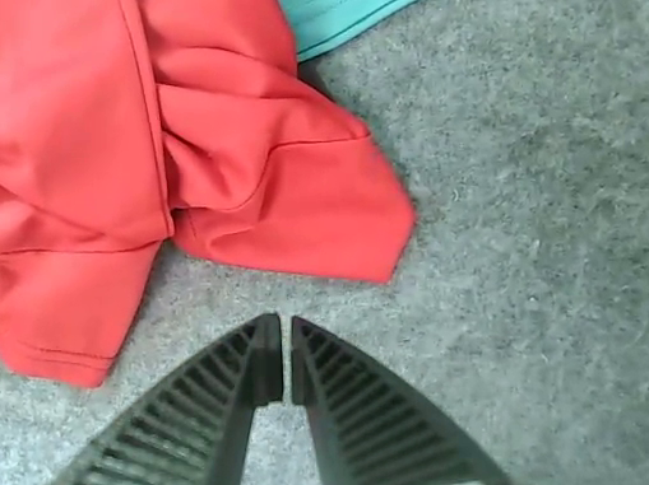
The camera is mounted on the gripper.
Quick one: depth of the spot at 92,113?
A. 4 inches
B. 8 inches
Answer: B. 8 inches
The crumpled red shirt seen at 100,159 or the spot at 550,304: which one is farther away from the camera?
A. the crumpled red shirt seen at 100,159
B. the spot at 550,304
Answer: B. the spot at 550,304
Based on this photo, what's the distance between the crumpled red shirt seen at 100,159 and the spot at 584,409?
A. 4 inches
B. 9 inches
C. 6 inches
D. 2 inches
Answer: B. 9 inches
